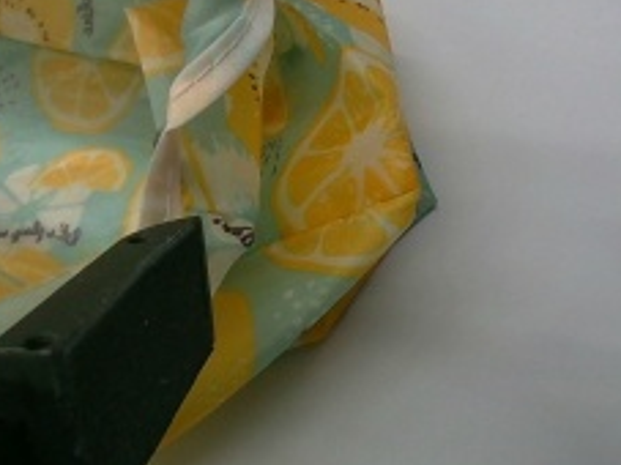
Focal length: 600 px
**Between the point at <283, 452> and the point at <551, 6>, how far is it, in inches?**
6.9 in

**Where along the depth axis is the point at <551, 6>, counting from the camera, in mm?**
205 mm

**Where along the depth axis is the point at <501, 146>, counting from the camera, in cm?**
17.4 cm

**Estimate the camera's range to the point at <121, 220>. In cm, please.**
18.7 cm

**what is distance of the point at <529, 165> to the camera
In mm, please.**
168 mm

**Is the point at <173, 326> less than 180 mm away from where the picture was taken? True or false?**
True

